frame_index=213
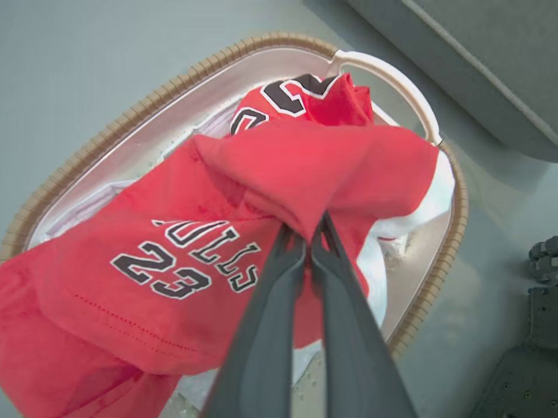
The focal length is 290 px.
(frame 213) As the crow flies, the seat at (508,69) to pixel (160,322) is 15.7 in.
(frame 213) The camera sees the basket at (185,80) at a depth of 7.9 in.
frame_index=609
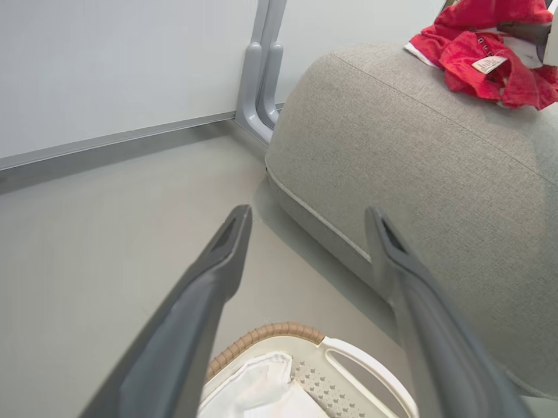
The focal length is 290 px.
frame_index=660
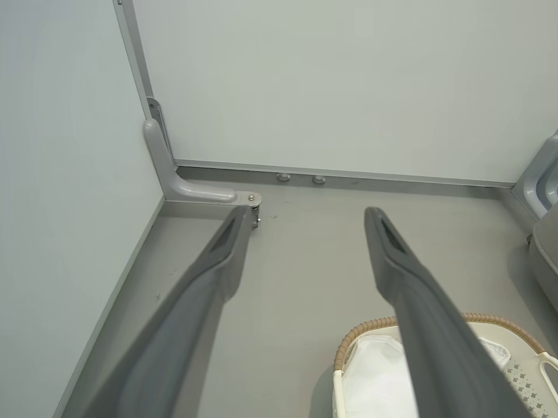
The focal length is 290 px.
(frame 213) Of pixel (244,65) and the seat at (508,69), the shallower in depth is pixel (244,65).
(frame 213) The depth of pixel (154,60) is 14.5 in.
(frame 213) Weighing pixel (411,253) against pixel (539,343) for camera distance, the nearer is pixel (411,253).
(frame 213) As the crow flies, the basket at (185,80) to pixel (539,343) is 17.7 in.
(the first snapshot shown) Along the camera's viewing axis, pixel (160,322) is 5.5 in out.
